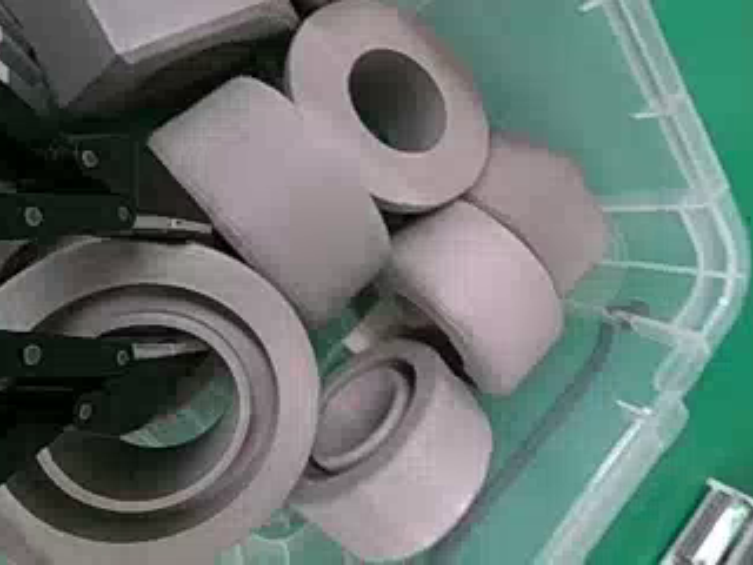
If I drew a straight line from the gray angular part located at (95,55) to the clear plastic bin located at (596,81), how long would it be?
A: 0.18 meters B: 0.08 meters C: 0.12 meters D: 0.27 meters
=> A
